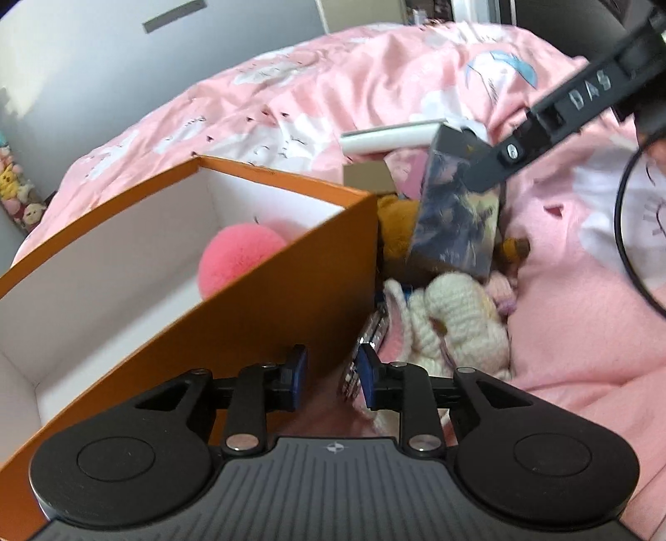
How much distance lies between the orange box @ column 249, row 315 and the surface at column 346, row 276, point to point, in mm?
69 mm.
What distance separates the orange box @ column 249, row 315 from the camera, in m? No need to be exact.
0.13 m.
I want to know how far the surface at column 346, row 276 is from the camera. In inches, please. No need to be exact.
7 in.
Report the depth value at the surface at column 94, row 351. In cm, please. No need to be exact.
24 cm.
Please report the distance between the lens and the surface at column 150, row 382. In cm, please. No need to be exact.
10 cm.
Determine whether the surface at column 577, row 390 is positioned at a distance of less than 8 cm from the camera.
No.
